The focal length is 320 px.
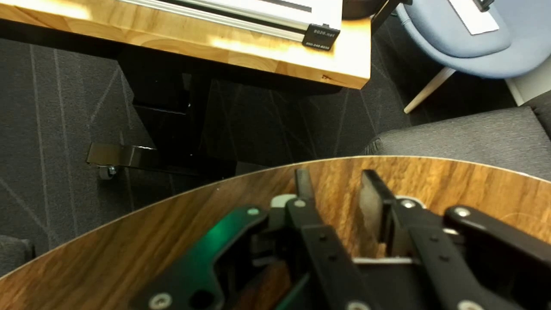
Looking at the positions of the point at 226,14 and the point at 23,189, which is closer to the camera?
the point at 226,14

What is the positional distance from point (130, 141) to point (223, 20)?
0.935 m

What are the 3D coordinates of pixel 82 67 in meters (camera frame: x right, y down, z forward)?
(-0.753, -0.340, 1.218)

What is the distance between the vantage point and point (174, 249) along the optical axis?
158mm

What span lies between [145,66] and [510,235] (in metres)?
0.465

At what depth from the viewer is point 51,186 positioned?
3.564 ft

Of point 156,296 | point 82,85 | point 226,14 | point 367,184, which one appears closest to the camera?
point 156,296

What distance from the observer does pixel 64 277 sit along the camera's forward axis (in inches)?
5.72

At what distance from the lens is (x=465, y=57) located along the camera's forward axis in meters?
1.077

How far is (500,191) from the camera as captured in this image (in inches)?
8.15

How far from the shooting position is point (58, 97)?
1.170 metres

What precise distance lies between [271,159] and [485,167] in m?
1.025

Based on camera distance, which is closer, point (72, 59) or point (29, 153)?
point (29, 153)

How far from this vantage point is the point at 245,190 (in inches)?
6.85

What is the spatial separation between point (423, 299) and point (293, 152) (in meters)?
1.169

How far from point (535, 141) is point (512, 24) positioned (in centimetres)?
45.7

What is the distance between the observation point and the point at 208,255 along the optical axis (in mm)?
95

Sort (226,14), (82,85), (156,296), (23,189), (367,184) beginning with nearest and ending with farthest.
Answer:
(156,296) < (367,184) < (226,14) < (23,189) < (82,85)

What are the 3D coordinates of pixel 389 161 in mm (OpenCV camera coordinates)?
(70, 4, 197)

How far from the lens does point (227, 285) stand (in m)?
0.098

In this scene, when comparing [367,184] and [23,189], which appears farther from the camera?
[23,189]

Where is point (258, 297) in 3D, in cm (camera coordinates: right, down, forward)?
(-1.0, 7.1, 15.9)

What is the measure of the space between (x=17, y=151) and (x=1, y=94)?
22.6 cm
